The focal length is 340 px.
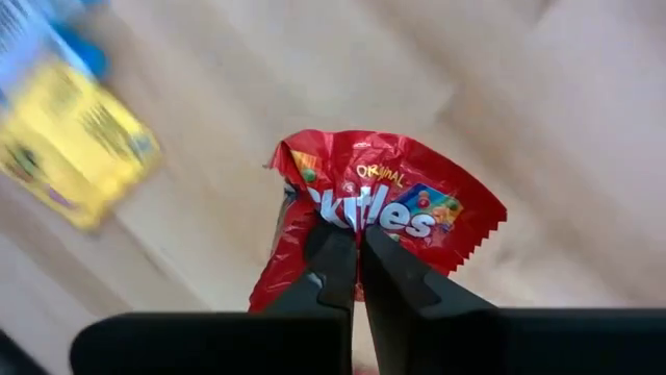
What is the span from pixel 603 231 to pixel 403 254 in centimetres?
12.8

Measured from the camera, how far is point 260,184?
17.9 cm

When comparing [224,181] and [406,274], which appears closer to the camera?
[406,274]

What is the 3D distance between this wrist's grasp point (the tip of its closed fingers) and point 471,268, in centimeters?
8.8

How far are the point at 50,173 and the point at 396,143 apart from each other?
7.71 inches

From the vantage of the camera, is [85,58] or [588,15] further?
[85,58]

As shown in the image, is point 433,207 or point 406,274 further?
point 433,207

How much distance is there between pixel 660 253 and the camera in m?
0.151

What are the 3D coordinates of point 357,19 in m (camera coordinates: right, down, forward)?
(0.012, -0.074, 0.151)

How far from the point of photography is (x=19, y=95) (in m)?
0.172

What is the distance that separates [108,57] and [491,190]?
0.673 feet

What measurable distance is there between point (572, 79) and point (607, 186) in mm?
50

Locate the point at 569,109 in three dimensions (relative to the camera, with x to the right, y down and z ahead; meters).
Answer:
(0.102, -0.032, 0.144)

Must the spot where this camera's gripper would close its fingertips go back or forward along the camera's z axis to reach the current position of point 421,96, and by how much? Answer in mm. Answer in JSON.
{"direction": "forward", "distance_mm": 44}

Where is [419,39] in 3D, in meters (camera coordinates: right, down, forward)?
(0.039, -0.064, 0.148)

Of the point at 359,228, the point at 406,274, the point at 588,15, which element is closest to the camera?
the point at 406,274

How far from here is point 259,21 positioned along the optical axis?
0.159 metres

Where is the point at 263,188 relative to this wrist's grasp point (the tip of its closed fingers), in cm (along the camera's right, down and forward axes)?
(-4.6, -1.7, 7.0)

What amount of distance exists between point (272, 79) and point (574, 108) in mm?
136

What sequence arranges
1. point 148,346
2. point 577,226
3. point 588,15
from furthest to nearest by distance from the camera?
point 577,226
point 588,15
point 148,346

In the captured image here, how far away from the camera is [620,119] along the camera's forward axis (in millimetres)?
141

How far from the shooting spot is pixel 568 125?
145 mm

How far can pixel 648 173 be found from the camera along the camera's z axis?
0.144 metres

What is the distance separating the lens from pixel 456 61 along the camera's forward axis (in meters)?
0.148

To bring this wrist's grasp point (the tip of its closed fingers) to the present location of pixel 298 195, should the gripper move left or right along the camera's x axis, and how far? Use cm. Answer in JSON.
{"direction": "left", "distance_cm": 2.1}

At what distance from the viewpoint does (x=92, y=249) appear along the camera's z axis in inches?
8.30

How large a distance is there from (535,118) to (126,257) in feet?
0.773
